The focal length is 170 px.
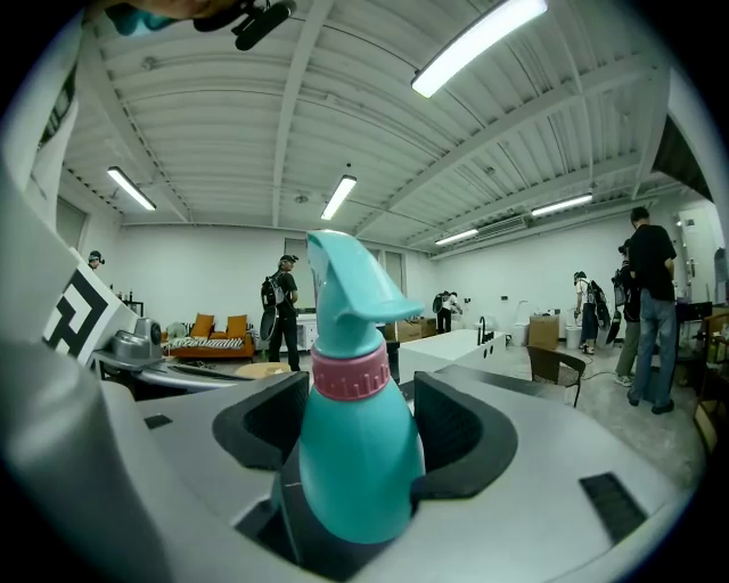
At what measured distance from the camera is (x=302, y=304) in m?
3.719

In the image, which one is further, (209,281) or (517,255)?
(517,255)

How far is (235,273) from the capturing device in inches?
119.17

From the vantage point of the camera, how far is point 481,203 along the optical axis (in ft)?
9.011

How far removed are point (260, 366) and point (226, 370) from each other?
1.382 metres

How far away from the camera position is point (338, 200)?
2.339 m

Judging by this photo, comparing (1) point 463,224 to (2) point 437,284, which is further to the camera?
(2) point 437,284

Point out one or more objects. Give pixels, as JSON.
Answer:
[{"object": "teal spray bottle", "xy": [343, 485]}]

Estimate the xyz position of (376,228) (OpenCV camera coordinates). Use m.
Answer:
(0.341, -1.510, 4.142)

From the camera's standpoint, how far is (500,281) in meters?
3.622

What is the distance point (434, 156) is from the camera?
5.939ft

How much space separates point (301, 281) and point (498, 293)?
4.813 metres

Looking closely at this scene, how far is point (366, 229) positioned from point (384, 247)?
1.227 metres

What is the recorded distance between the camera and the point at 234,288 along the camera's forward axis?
2.994 metres

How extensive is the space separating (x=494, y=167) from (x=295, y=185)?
2991 mm

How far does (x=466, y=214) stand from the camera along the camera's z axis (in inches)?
125.41

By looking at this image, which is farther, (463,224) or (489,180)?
(463,224)

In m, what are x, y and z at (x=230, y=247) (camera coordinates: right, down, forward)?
(-2.746, -0.857, 3.017)
